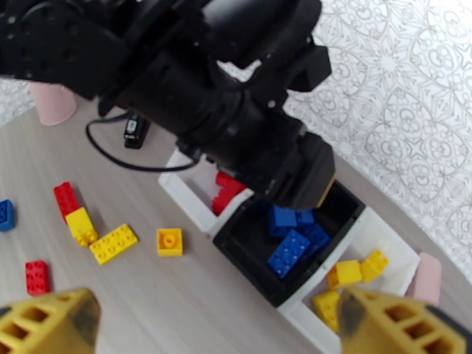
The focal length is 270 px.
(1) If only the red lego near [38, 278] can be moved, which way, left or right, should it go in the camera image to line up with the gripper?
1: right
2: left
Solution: 1
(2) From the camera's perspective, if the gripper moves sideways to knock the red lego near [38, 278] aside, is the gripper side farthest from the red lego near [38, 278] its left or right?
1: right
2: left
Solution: 1
